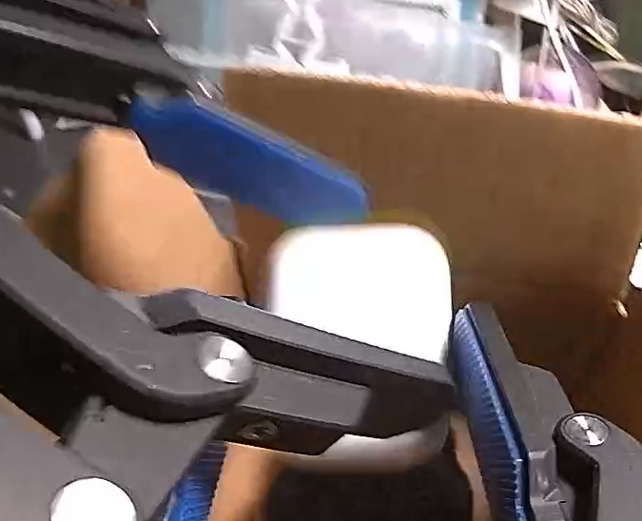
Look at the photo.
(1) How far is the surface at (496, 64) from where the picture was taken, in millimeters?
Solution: 305 mm
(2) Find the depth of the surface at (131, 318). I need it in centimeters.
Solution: 6.7 cm
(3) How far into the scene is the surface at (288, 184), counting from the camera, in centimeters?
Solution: 13.4 cm
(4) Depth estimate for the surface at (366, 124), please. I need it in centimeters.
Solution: 18.5 cm
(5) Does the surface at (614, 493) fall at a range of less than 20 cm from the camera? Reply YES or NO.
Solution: YES
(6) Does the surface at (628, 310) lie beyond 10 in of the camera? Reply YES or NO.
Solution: NO
